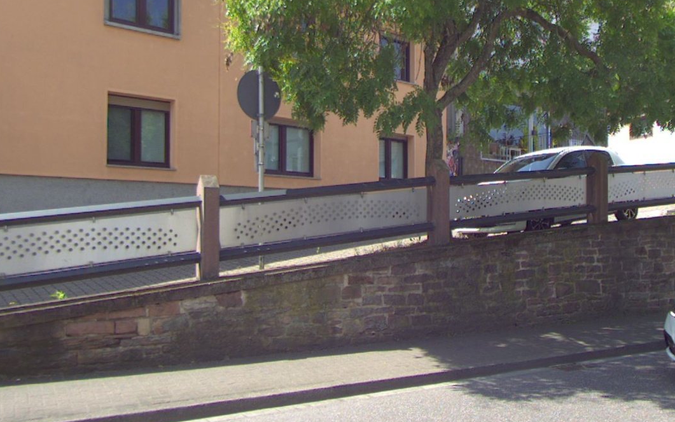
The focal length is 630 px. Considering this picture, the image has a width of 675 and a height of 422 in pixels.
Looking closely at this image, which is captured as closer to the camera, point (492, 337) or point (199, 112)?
point (492, 337)

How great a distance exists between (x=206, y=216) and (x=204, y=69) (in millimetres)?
6840

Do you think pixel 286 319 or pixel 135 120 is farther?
pixel 135 120

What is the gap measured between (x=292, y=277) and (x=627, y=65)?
499cm

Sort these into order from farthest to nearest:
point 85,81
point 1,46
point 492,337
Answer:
1. point 85,81
2. point 1,46
3. point 492,337

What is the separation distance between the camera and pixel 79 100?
1137cm

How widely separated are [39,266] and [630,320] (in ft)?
25.8

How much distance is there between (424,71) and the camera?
8390mm

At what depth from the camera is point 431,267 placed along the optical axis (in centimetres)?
796

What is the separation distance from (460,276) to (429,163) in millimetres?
1506

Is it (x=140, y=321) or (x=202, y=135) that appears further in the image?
(x=202, y=135)

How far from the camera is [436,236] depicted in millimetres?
8358

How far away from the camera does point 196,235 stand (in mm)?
6899

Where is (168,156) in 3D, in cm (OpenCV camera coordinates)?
(-333, -103, 1247)

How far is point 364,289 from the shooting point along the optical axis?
7.53 metres

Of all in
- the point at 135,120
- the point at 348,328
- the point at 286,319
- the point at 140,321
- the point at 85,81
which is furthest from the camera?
the point at 135,120

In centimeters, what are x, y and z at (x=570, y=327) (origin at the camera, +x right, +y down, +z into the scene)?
(326, 156, 868)

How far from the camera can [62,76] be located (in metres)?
11.2

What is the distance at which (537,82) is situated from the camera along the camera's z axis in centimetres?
827

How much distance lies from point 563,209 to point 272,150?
707cm

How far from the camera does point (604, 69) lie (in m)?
8.62

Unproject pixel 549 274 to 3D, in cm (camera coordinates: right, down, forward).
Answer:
(308, 89, 902)

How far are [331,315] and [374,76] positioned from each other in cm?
271
